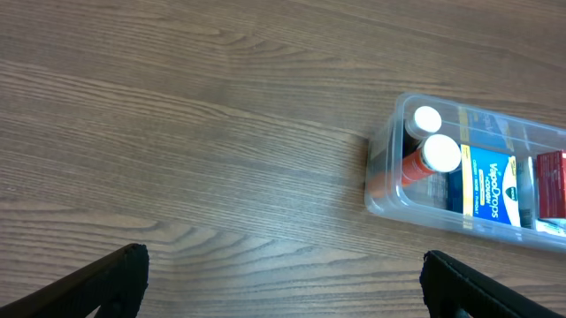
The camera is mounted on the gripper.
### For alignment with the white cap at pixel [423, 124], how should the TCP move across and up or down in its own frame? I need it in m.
right 0.14 meters, down 0.02 meters

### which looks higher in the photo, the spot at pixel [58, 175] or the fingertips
the spot at pixel [58, 175]

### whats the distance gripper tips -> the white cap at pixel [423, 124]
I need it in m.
0.25 meters

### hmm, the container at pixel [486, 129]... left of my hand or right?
right

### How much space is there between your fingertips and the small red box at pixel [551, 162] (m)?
0.42 meters

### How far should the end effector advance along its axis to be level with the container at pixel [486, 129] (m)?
0.26 meters

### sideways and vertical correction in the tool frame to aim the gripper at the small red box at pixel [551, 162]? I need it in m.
right 0.33 meters, down 0.09 meters

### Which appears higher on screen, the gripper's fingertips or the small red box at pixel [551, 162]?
the small red box at pixel [551, 162]

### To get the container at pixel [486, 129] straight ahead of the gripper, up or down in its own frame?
down

